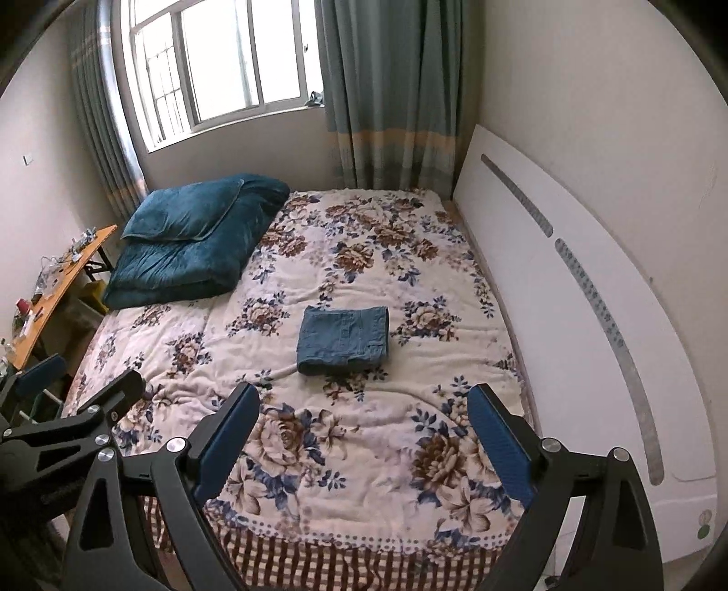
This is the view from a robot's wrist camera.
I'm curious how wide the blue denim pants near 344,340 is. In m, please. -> 0.271 meters.
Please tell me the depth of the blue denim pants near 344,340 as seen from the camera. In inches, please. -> 32.4 inches.
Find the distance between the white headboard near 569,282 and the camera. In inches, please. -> 24.8 inches.
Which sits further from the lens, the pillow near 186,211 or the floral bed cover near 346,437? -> The pillow.
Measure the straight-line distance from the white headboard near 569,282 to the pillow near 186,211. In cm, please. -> 153.1 centimeters.
